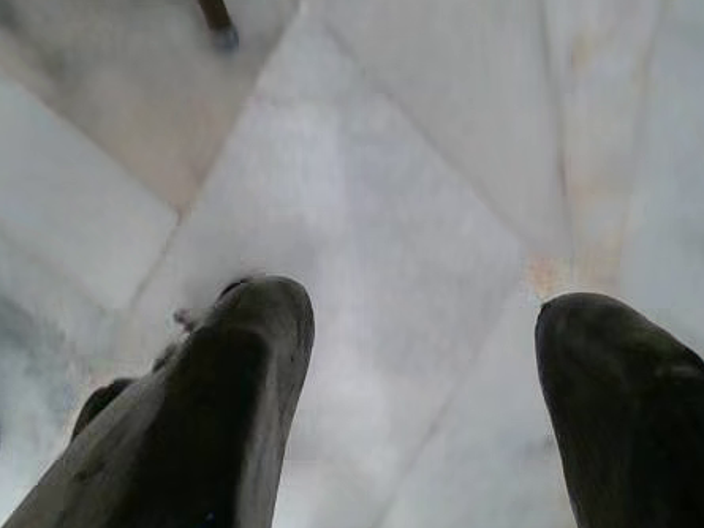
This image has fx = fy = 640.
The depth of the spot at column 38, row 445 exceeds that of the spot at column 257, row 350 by 22 in.
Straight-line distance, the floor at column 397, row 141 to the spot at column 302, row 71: 5 in.
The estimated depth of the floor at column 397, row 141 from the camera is 25 in.
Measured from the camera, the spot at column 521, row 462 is 27 in away.
